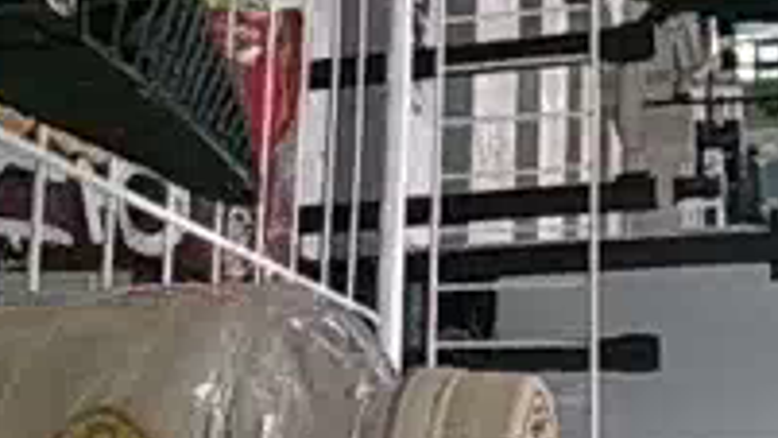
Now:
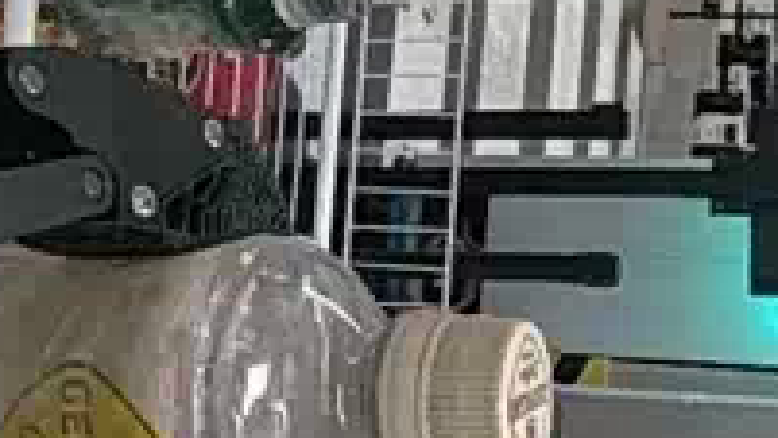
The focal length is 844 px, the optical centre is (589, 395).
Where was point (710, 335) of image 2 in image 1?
[749, 416]
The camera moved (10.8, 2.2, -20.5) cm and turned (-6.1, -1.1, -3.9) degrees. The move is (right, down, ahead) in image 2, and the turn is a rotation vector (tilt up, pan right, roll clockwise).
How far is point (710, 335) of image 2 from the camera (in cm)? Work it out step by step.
Match in image 1: (749, 416)
Lens distortion: small
With the camera's turn undone = (749, 416) rotated by (6.1, 1.1, 3.9) degrees = (768, 337)
Parallax in x = 768 - 710 = 58 px
Pixels from centre = 768 - 589 = 179 px
Depth = (focal length * move right - pixels from centre * move ahead) / parallax = (844 * 10.8 - 179 * (-20.5)) / 58 = (9115.2 - (-3669.5)) / 58 = 12784.7 / 58 = 220.4 cm
